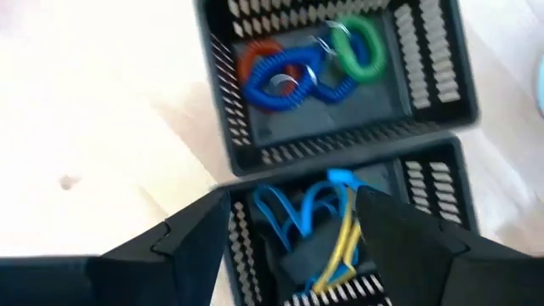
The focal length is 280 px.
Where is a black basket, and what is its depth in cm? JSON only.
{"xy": [418, 102], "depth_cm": 20.7}
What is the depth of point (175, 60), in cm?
21.4
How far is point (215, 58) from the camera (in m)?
0.166
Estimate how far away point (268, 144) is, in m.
0.214
